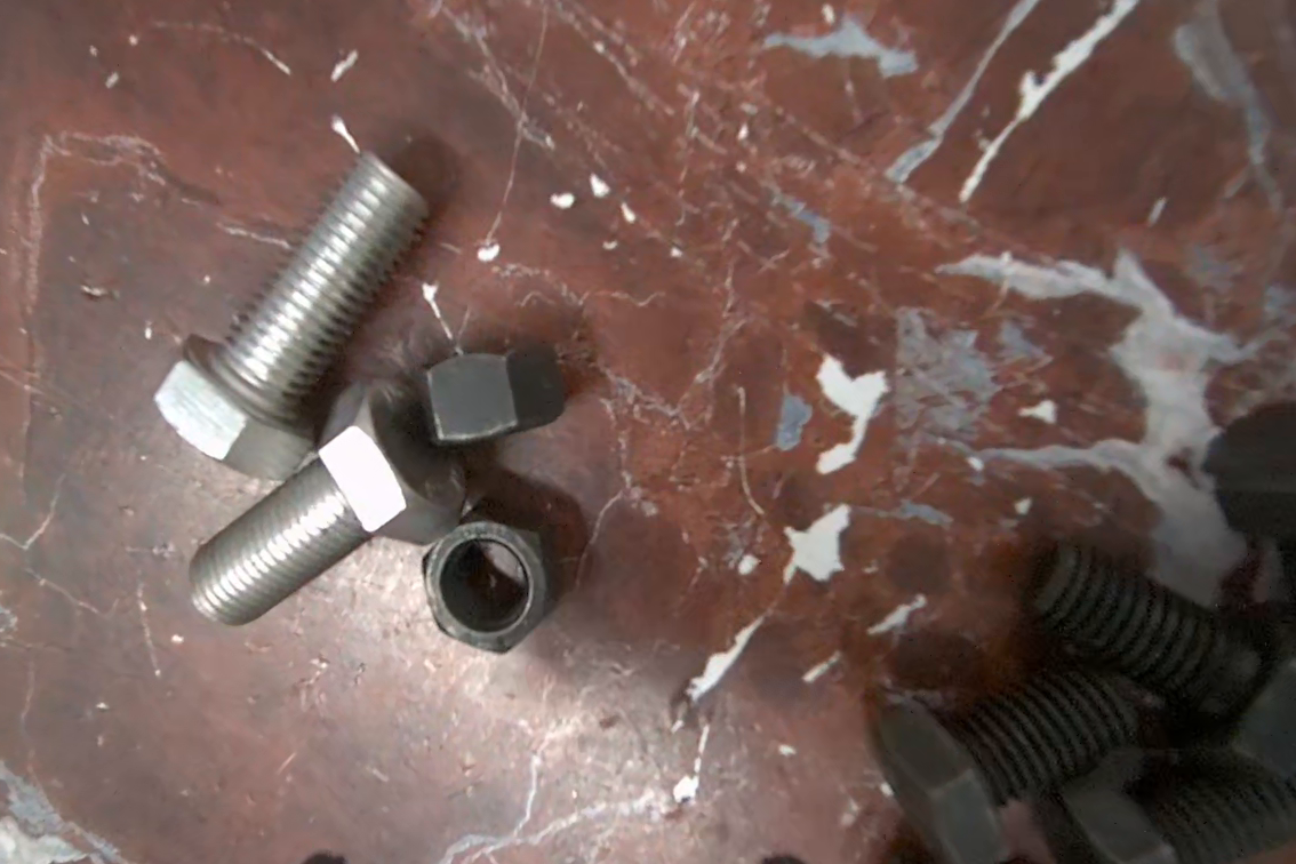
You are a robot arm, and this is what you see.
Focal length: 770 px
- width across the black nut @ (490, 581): 2cm.
